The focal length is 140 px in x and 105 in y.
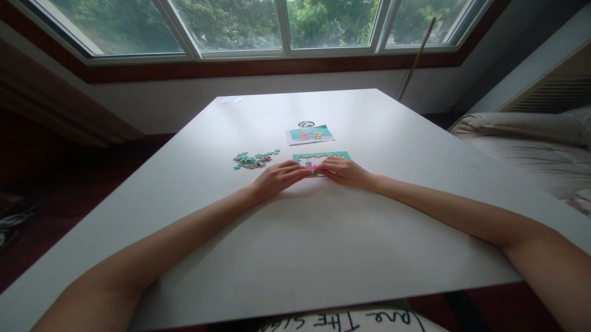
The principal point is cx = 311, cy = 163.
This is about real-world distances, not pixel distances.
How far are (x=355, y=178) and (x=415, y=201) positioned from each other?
11.3 centimetres

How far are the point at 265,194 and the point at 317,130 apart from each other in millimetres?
335

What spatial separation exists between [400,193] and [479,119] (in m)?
1.474

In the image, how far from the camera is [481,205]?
21.9 cm

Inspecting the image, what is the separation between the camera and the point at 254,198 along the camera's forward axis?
0.249 metres

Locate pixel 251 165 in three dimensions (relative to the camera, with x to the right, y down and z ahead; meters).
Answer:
(-0.153, 0.008, 0.365)

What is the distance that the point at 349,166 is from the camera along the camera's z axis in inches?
10.76

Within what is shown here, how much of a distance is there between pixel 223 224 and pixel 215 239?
0.034m

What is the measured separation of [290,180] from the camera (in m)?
0.260

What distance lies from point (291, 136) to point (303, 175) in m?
0.243

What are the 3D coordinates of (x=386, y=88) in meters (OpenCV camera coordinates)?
(0.771, -1.003, 1.435)

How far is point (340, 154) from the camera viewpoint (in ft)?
1.277

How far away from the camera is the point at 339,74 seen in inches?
53.04

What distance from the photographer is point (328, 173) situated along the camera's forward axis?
28.5cm

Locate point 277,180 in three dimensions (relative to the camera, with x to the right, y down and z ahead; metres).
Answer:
(-0.058, 0.041, 0.248)

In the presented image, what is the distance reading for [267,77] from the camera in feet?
4.361

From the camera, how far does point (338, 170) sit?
0.272 meters
